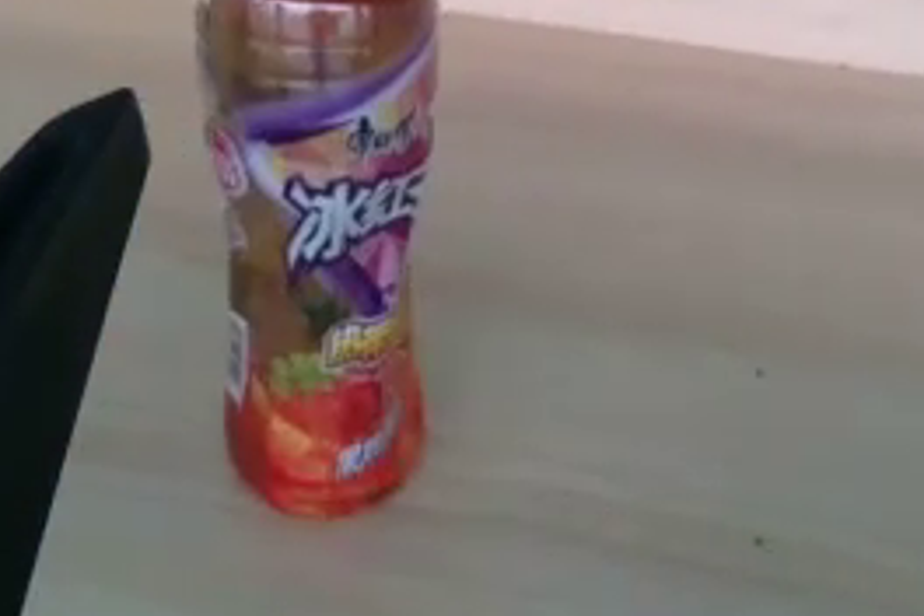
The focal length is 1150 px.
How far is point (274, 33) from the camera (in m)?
0.27
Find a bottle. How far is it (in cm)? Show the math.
Location: (320, 8)
Edge pixels: (211, 157), (428, 157)
Apparent span = 428 - 211 = 217 px
Actual span ~ 5.5 cm
Depth = focal length * actual span / apparent span = 1150 * 5.5 / 217 = 29.1 cm
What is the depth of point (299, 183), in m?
0.29
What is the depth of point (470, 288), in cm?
48.8
